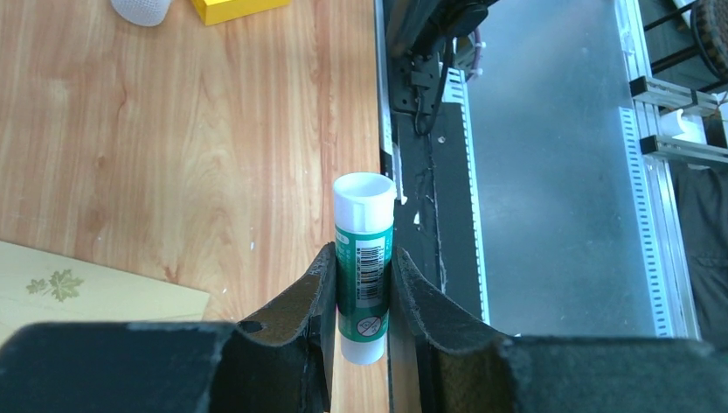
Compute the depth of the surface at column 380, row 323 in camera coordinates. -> About 5.3in
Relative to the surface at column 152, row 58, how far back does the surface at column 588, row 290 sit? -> About 7.4in
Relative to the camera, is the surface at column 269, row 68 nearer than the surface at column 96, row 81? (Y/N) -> N
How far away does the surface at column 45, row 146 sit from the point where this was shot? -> About 11.8in
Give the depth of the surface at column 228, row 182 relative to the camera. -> About 13.9in
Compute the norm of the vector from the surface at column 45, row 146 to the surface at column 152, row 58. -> About 4.5in
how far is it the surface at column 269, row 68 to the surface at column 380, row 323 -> About 13.0in
